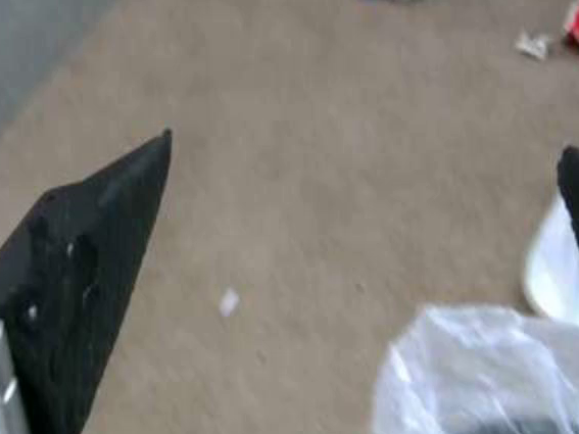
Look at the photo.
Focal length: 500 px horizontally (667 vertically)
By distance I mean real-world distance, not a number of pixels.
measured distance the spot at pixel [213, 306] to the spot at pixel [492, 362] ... 418 mm
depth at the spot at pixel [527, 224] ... 674 mm
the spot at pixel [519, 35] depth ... 1030 mm
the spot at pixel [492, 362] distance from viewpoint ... 207 mm
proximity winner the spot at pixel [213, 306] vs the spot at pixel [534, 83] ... The spot at pixel [213, 306]
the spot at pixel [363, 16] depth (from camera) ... 1061 mm
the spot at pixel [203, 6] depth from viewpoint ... 1080 mm
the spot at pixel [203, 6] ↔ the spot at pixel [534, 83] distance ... 697 mm
